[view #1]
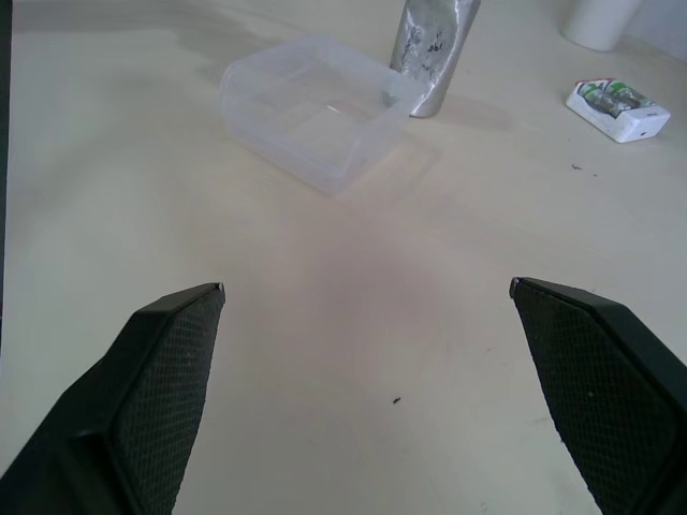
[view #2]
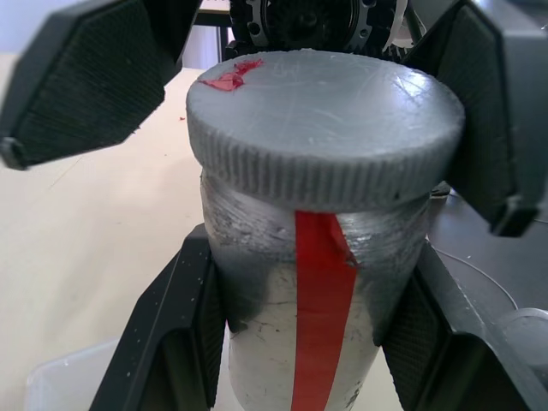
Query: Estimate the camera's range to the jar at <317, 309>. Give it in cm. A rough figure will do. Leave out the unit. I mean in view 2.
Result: 6
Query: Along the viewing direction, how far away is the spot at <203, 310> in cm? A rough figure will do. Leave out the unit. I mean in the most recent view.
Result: 6
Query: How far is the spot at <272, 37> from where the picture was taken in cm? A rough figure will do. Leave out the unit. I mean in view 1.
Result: 39
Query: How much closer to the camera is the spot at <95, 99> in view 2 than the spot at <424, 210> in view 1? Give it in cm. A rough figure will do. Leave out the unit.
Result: 21
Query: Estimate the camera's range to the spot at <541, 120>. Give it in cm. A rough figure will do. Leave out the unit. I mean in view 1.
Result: 38
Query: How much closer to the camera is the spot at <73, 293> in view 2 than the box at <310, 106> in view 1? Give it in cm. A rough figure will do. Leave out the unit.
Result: 8
